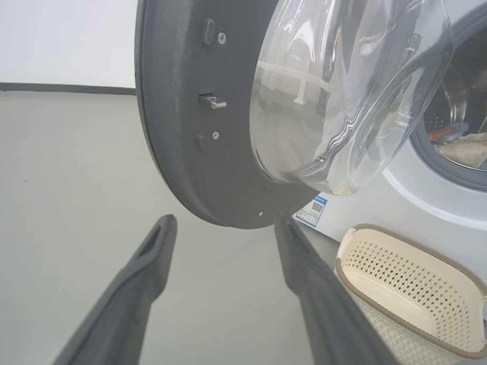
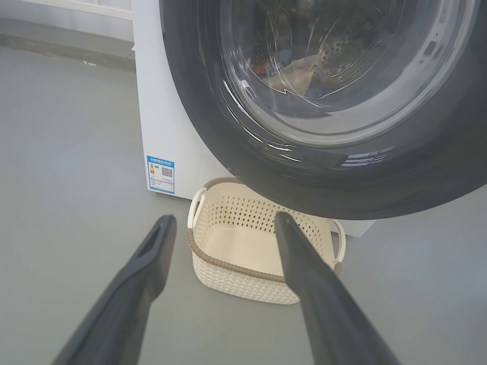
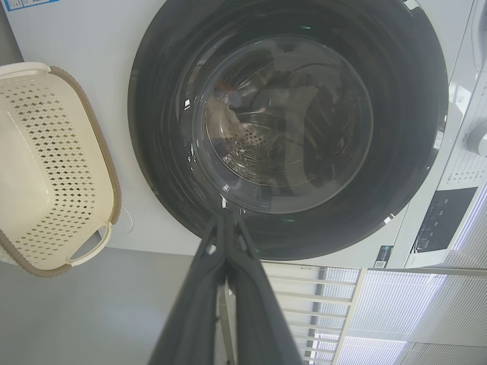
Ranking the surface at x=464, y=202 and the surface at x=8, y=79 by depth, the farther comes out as the surface at x=464, y=202.
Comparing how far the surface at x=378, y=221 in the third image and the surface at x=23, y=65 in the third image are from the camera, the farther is the surface at x=378, y=221 in the third image.
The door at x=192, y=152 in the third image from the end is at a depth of 20.1 cm.
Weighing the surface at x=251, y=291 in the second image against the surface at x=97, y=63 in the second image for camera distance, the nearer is the surface at x=251, y=291 in the second image.
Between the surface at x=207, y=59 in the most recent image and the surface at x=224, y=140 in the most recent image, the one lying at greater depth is the surface at x=224, y=140 in the most recent image.
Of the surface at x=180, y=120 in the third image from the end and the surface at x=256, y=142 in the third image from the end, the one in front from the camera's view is the surface at x=180, y=120 in the third image from the end.
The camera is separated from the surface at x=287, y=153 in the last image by 42.6 cm.
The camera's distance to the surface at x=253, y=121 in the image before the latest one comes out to 41.9 cm.
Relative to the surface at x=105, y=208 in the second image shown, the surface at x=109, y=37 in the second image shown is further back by 59.2 cm.
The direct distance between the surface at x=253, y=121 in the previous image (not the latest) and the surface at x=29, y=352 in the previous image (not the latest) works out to 50.0 cm.
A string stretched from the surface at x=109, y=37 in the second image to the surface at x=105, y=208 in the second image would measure 103.4 cm.
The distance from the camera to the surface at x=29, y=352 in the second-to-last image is 34.8 cm.
